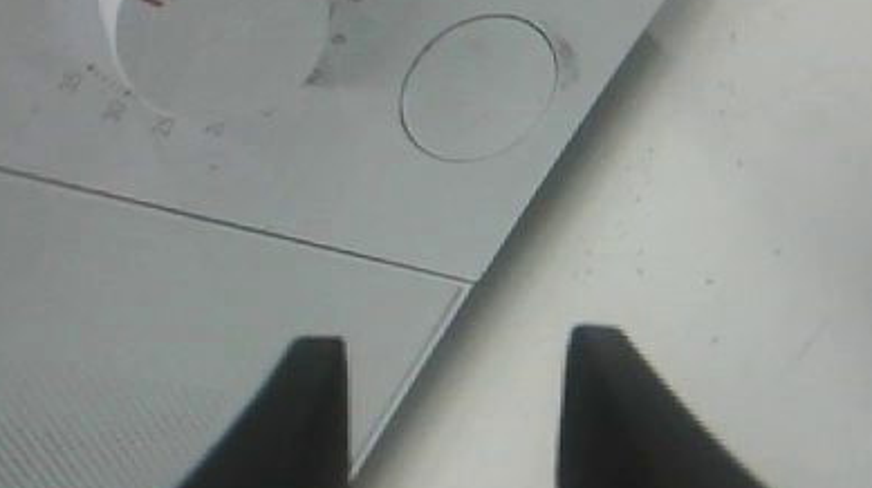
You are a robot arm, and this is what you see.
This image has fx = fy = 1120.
The photo places the round door button located at (476, 86) at a depth of 9.2 in.
Width-wise, the round door button located at (476, 86) comes in at 1.4 in.
In camera coordinates, the dial located at (214, 12) has a depth of 7.3 in.
The 3D distance between the round door button located at (476, 86) and the dial located at (214, 12) comes to 2.6 in.
